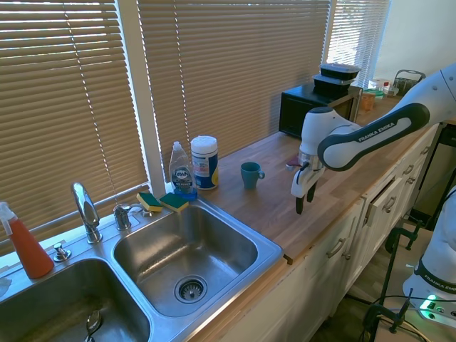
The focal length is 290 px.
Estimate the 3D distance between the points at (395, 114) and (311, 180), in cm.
32.8
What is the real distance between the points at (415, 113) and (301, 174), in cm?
32.4
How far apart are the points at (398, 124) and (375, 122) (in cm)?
4.7
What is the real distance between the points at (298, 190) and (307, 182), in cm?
4.3
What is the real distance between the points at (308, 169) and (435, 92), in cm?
36.7
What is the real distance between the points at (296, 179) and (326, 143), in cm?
15.7
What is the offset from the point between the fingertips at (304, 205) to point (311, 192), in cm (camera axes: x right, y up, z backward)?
2.7, 4.6, -0.6
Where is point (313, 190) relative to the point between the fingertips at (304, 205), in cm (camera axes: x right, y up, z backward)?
3.0, 5.2, -0.1
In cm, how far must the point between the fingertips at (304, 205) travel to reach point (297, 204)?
6.6
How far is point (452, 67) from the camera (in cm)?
61.2
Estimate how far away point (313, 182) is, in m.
0.929
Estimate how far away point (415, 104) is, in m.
0.632
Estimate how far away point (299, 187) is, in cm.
85.9
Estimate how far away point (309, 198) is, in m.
1.021
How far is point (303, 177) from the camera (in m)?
0.849
